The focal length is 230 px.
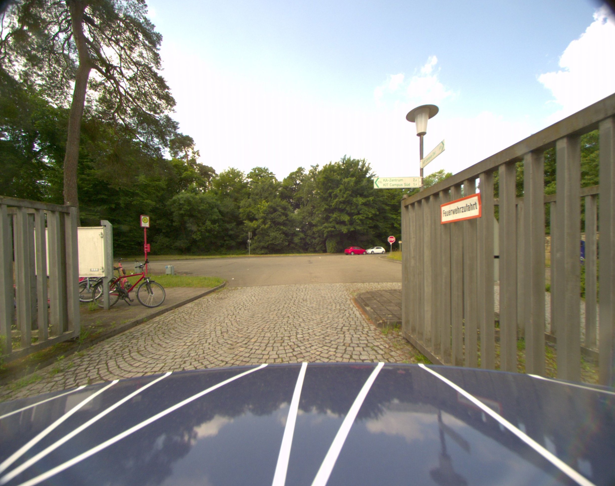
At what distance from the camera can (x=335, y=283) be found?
33.9 feet

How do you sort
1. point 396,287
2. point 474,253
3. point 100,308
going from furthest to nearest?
1. point 396,287
2. point 100,308
3. point 474,253

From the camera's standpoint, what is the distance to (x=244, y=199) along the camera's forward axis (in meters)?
48.6

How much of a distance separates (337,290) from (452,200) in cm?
686

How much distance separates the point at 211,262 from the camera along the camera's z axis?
948 inches

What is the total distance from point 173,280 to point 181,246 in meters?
32.5

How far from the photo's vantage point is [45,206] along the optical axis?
2820 cm

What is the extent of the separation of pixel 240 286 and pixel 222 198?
141 feet

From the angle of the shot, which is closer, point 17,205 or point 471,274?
point 471,274

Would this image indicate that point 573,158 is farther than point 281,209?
No

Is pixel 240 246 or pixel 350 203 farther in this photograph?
pixel 240 246

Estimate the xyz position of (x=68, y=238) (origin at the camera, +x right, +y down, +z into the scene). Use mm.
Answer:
(-3821, -75, 3572)

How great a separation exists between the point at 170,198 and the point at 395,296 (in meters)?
42.9

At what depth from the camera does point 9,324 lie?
138 inches

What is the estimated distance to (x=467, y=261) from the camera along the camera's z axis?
2.06m

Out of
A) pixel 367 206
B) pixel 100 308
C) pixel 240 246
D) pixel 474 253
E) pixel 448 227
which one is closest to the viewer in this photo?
pixel 474 253

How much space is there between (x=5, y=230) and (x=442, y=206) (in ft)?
20.6

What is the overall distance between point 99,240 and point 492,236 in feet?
24.5

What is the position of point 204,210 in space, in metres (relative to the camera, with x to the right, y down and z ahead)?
(-16.93, -5.35, 37.14)

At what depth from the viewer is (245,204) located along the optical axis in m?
45.2

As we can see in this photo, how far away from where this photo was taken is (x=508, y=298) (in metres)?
1.62

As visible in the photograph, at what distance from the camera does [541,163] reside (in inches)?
54.2

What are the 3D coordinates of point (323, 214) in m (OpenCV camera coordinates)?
(3.05, -5.50, 43.71)
